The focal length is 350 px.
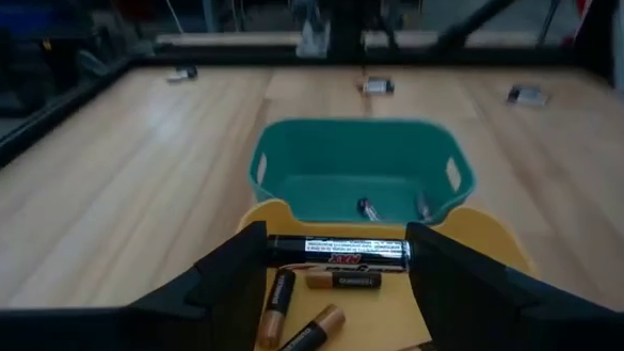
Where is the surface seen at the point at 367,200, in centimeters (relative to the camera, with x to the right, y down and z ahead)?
(4.7, 2.1, 29.4)

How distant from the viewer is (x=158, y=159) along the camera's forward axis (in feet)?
1.19

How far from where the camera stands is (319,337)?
194mm

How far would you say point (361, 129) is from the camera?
0.960 ft

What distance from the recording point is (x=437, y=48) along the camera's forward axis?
52.9 centimetres

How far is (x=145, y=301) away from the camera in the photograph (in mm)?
59

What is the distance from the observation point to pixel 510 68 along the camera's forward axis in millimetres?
543

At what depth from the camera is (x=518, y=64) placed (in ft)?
1.77

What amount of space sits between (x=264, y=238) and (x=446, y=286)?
0.156 ft

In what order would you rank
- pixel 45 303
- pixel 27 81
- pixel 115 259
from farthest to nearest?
pixel 27 81 → pixel 115 259 → pixel 45 303

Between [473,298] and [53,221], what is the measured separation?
33.9 cm

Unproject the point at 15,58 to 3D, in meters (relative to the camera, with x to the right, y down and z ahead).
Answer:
(-1.790, -0.708, 2.020)

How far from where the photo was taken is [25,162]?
1.187ft

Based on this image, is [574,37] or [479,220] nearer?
[479,220]

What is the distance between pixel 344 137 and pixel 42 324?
10.79 inches

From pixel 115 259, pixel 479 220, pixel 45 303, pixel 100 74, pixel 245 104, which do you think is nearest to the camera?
pixel 479 220

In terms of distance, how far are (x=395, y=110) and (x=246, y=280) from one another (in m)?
0.40

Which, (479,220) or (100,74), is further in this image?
(100,74)

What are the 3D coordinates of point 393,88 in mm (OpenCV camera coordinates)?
(112, -122, 484)

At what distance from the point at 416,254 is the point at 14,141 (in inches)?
18.04

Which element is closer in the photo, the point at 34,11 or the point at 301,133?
the point at 301,133

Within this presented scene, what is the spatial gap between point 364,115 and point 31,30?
2498 mm

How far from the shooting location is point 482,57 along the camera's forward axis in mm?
538
